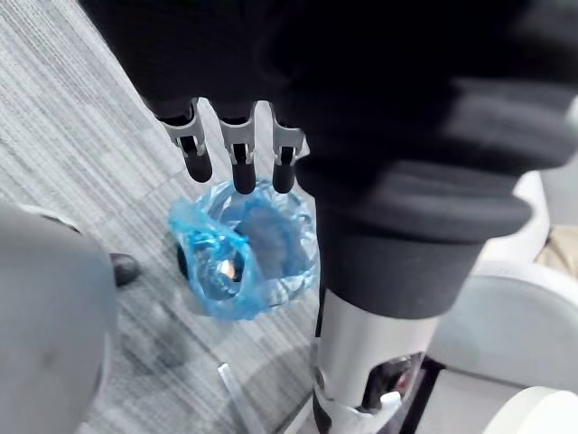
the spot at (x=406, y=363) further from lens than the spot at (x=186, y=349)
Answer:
Nope
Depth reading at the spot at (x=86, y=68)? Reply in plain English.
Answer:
Seen from the camera, the spot at (x=86, y=68) lies at a depth of 0.541 meters.
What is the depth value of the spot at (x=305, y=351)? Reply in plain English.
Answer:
Along the camera's viewing axis, the spot at (x=305, y=351) is 0.765 meters out.
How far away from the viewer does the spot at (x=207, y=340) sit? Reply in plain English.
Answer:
The estimated depth of the spot at (x=207, y=340) from the camera is 0.622 meters.
